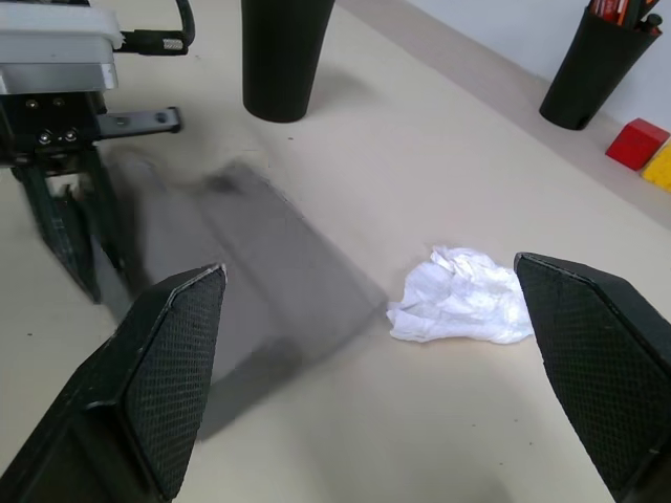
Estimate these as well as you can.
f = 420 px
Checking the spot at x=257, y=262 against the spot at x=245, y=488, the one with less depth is the spot at x=245, y=488.
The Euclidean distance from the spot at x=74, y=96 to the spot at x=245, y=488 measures 0.186 metres.
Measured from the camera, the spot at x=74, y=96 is 0.188 metres away.
